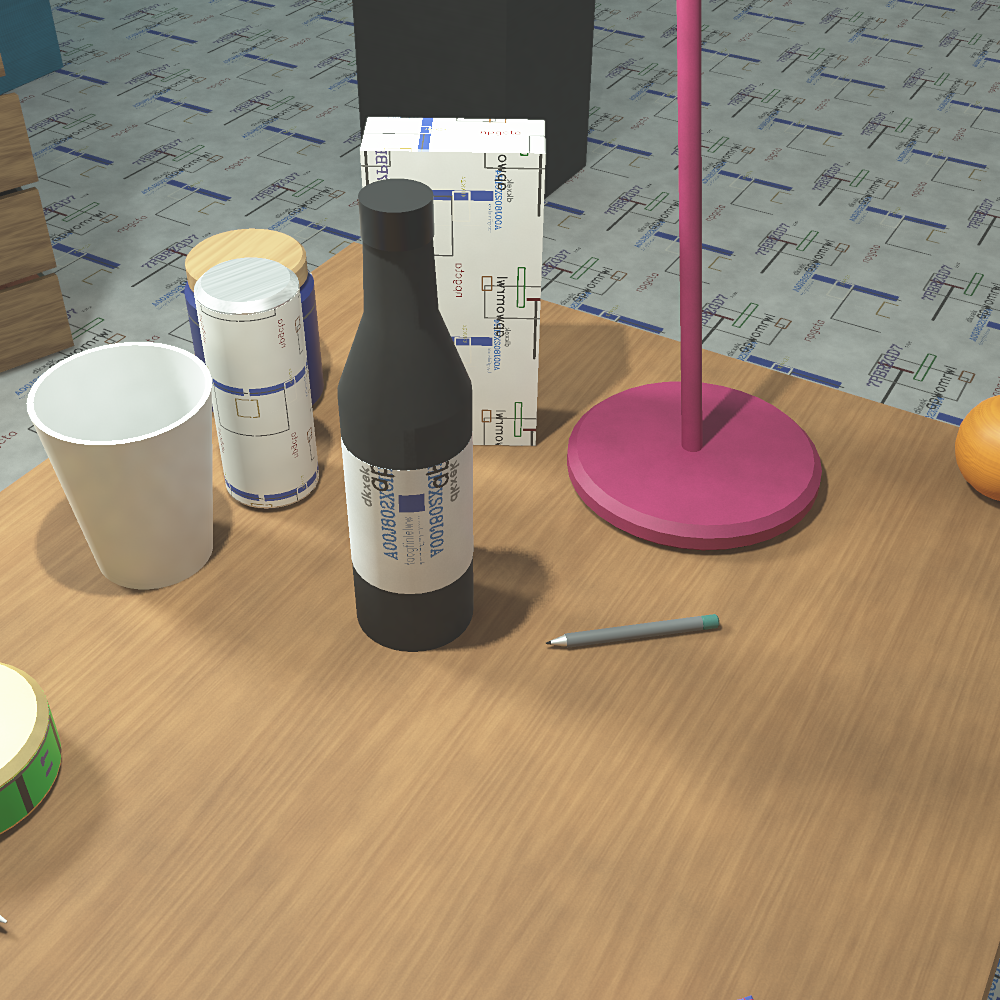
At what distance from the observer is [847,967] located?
0.499m

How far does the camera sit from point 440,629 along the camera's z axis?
24.52 inches

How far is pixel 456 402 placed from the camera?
548 millimetres

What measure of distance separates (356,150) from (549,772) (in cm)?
236.7

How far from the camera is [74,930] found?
1.668 ft

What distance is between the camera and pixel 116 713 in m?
0.596

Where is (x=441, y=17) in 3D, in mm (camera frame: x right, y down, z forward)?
(-104, -862, 2258)

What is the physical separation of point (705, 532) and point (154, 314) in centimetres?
173.3

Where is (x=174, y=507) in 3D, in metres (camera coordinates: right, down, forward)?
(-0.162, 0.004, 0.627)

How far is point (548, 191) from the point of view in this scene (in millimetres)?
2567

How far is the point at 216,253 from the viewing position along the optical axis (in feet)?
2.410

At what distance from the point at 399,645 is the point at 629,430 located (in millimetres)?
205

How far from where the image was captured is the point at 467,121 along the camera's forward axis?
2.187ft

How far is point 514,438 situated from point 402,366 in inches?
9.06

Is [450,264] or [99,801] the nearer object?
[99,801]

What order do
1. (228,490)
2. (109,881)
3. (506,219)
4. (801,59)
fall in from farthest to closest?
(801,59) > (228,490) > (506,219) > (109,881)

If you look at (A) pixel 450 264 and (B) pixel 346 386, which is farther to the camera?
(A) pixel 450 264
